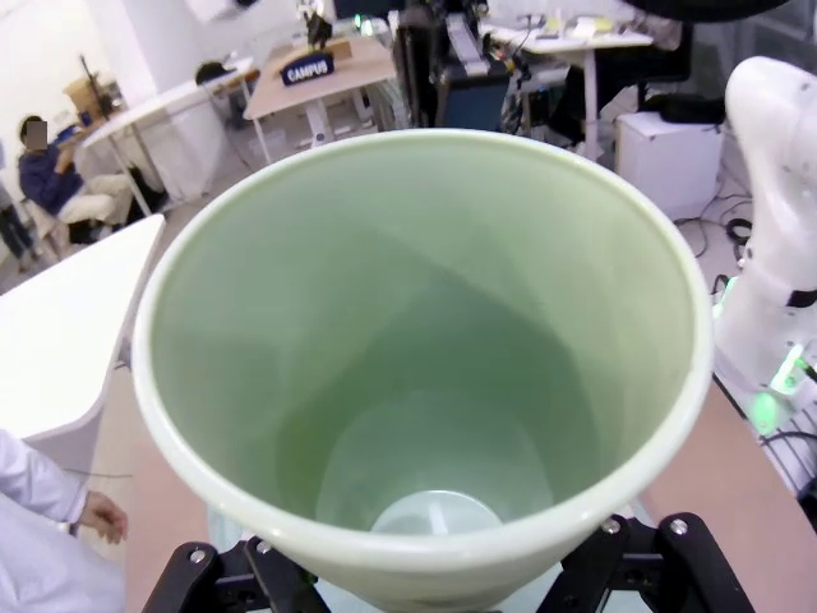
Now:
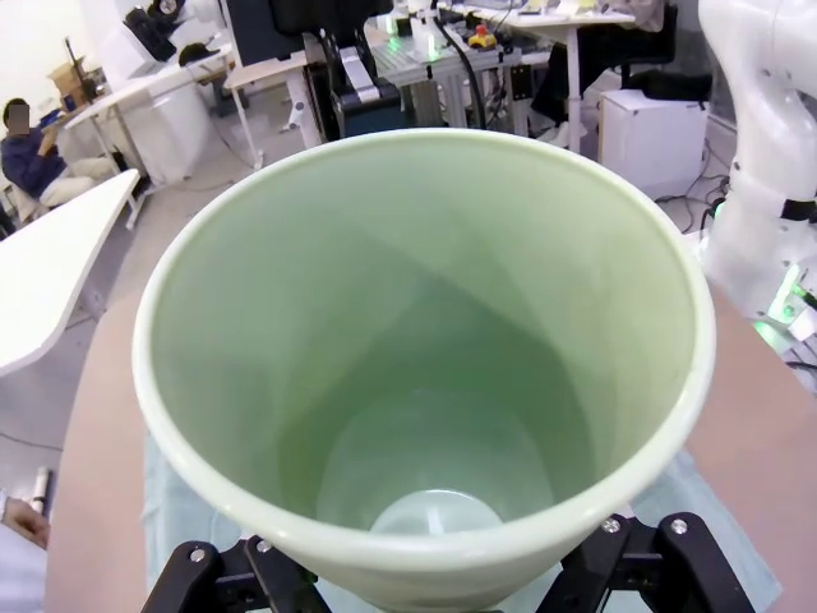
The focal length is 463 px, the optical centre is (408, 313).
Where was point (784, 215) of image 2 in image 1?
[790, 303]
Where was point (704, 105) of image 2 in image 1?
[719, 128]
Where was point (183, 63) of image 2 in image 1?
[199, 81]
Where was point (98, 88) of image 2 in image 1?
[114, 103]
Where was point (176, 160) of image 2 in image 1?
[194, 176]
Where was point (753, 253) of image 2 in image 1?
[760, 334]
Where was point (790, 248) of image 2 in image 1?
[795, 330]
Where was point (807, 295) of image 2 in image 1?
[809, 368]
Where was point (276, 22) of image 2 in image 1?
hidden
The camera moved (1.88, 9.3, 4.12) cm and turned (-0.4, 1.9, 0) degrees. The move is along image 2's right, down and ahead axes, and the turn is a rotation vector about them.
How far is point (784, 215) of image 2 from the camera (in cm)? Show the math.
In image 1: (790, 303)
Lens distortion: too large to triangulate
Depth by eye ≈ 37.5 cm
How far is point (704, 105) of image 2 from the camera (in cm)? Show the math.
In image 1: (719, 128)
Lens distortion: too large to triangulate
Depth by eye ≈ 165.9 cm
